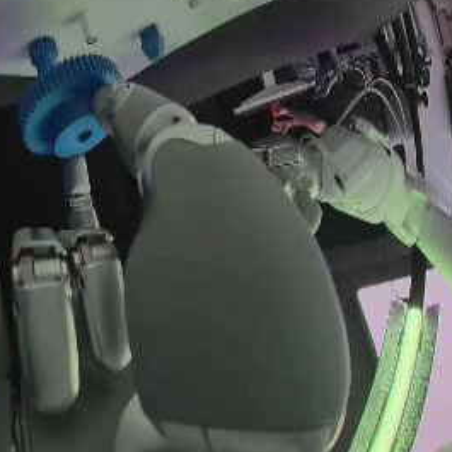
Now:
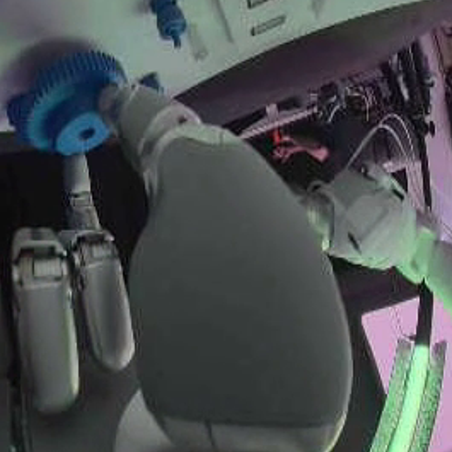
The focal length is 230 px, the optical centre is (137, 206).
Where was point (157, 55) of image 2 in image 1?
[157, 1]
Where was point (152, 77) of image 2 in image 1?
[152, 27]
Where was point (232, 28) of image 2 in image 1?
out of view
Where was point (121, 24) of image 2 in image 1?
out of view
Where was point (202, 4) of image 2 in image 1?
out of view
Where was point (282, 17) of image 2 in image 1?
out of view
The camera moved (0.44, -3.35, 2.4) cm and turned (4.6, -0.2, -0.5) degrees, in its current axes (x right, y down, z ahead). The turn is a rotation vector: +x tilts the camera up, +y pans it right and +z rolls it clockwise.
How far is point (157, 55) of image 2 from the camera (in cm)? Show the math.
In image 1: (157, 1)
Lens distortion: too large to triangulate
Depth ≈ 14.7 cm
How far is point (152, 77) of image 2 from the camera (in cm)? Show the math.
In image 1: (152, 27)
Lens distortion: too large to triangulate
Depth ≈ 17.1 cm
